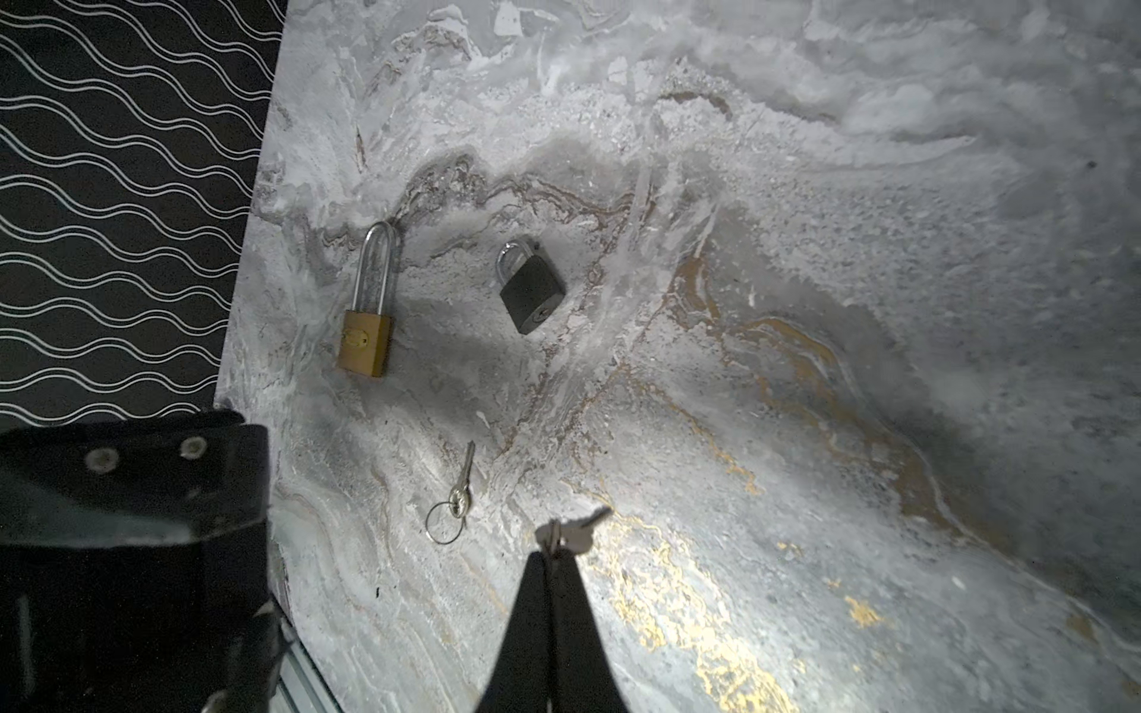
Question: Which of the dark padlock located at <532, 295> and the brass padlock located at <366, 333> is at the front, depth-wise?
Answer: The dark padlock.

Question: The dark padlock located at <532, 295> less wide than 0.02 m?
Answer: Nope.

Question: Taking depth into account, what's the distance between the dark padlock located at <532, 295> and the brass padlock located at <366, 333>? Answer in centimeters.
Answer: 16.3 cm.

